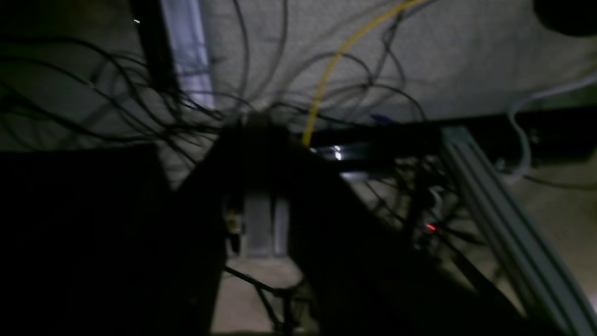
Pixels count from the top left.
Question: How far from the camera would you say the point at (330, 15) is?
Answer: 23.0 in

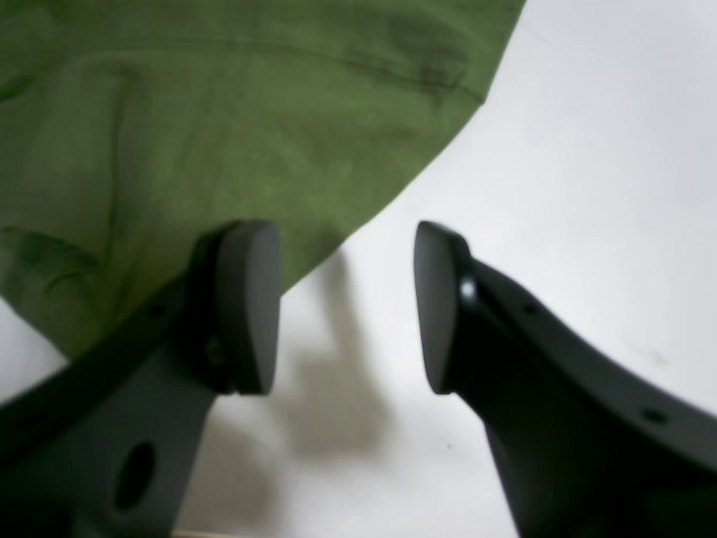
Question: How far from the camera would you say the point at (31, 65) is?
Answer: 7.6 in

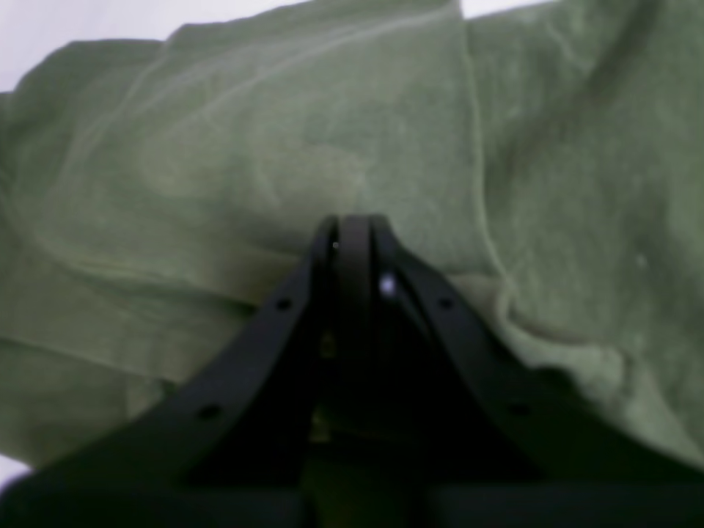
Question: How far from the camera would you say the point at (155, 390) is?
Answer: 5.2 in

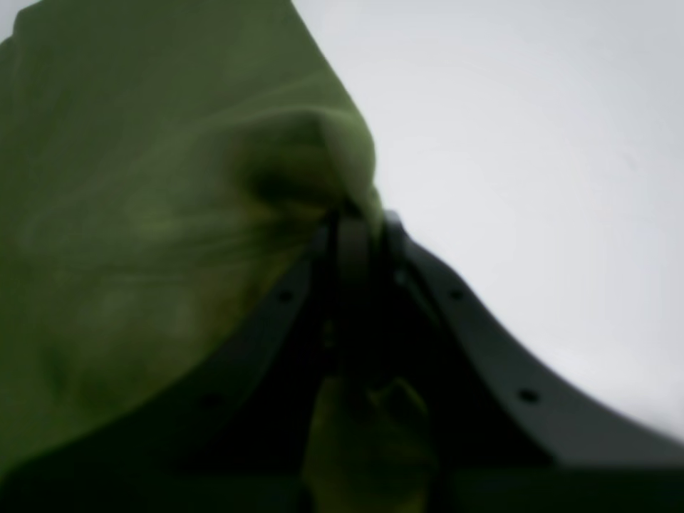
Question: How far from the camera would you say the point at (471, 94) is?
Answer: 5.4 in

